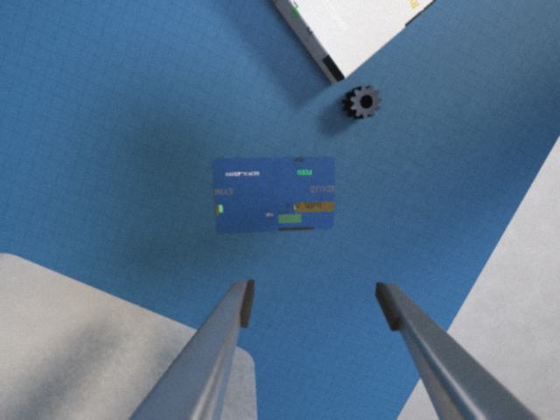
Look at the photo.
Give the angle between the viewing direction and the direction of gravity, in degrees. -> 15°.
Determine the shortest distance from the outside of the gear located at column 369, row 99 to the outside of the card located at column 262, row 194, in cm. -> 2.9 cm.
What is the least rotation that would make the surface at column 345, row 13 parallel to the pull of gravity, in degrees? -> 90°.
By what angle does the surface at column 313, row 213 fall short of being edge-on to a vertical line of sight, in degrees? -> 90°.
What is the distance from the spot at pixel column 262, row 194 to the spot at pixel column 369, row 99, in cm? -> 9.6 cm.
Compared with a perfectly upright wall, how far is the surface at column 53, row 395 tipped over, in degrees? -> 0°.
